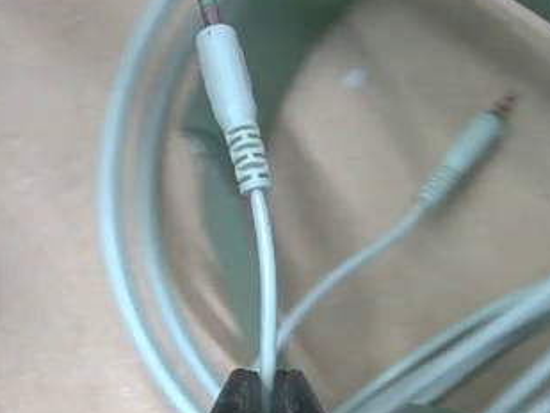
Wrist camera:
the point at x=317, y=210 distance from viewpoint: 9.0 inches
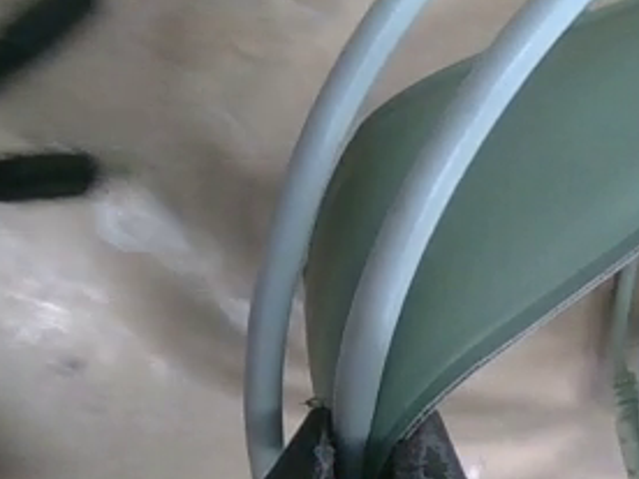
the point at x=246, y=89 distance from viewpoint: 7.4 inches
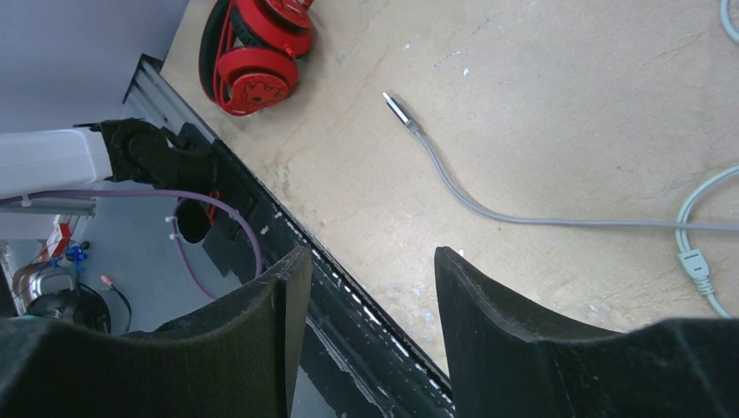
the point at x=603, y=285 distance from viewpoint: 11.1 inches
